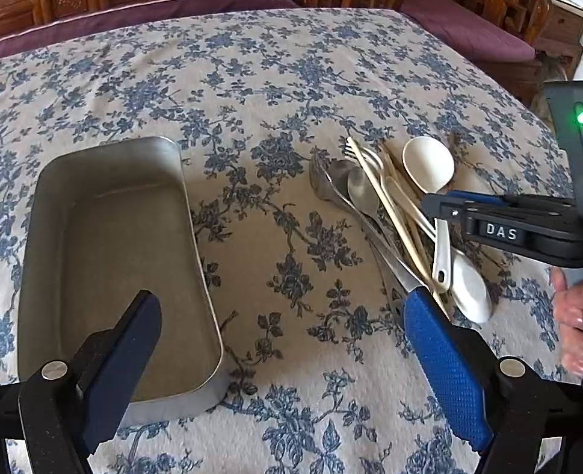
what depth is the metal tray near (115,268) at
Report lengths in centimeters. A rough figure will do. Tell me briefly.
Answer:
It's about 26 cm away.
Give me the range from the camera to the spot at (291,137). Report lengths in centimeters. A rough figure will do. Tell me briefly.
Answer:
38 cm or so.
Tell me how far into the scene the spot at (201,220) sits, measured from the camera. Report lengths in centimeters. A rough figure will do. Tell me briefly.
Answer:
About 30 cm from the camera.
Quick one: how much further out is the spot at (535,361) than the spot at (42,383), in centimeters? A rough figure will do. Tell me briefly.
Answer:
Something like 16 cm.
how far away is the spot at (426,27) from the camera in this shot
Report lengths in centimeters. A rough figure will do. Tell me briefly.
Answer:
Roughly 88 cm.
